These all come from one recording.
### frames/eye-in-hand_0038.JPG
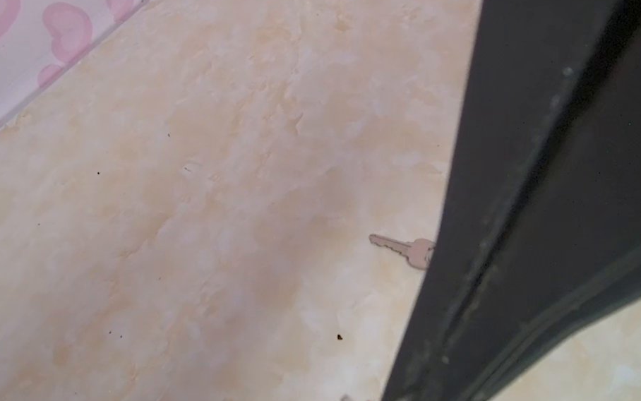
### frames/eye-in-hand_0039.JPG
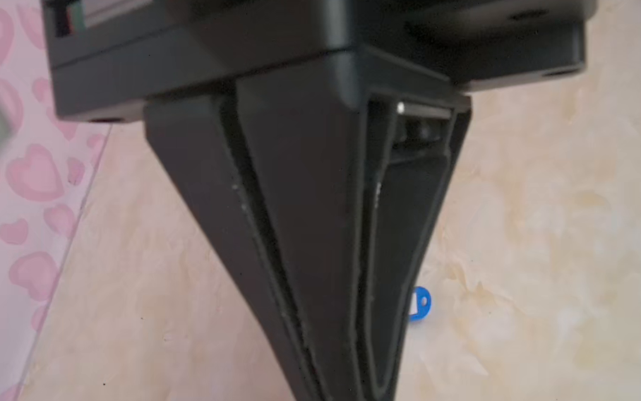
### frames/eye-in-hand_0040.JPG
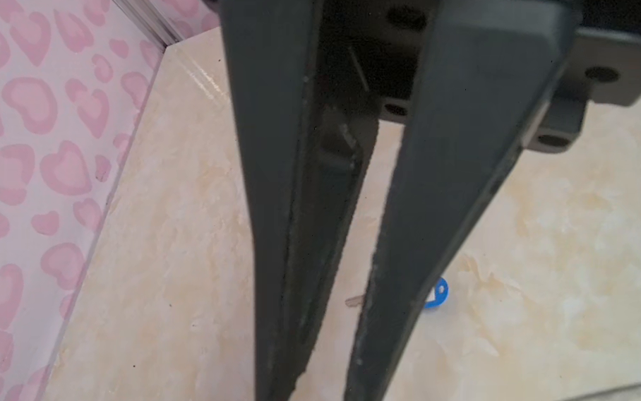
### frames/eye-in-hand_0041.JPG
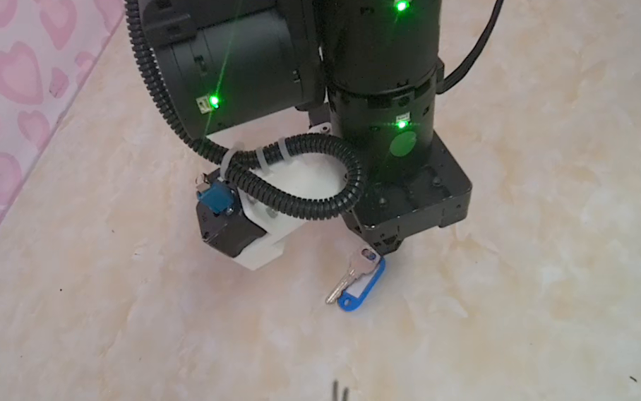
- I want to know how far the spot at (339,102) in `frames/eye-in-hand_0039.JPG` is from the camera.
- 66 mm.
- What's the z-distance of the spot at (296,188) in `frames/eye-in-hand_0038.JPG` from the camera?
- 395 mm.
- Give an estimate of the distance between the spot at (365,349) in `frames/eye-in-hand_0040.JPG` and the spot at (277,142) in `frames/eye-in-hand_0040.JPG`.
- 38 mm.
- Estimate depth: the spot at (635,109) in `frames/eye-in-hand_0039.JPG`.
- 342 mm.
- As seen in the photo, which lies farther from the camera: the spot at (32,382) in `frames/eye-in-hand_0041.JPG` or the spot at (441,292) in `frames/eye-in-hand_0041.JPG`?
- The spot at (32,382) in `frames/eye-in-hand_0041.JPG`.
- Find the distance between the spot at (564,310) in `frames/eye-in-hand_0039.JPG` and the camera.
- 305 mm.
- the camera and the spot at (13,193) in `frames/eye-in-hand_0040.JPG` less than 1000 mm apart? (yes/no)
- Yes.
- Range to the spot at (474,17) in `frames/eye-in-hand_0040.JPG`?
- 73 mm.
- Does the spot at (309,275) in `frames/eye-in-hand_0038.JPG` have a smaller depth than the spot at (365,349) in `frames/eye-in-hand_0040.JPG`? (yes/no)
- No.
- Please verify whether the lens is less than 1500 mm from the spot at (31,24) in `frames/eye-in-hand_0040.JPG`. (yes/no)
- Yes.
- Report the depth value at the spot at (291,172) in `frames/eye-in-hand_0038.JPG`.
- 406 mm.
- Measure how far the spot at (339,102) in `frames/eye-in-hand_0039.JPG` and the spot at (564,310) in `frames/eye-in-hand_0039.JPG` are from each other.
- 297 mm.
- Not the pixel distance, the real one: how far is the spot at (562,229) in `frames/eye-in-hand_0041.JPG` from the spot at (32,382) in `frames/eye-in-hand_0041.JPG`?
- 447 mm.
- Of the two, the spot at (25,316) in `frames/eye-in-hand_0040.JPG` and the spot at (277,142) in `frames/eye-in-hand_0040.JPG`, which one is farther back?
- The spot at (25,316) in `frames/eye-in-hand_0040.JPG`.
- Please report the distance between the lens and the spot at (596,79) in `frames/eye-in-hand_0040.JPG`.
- 99 mm.
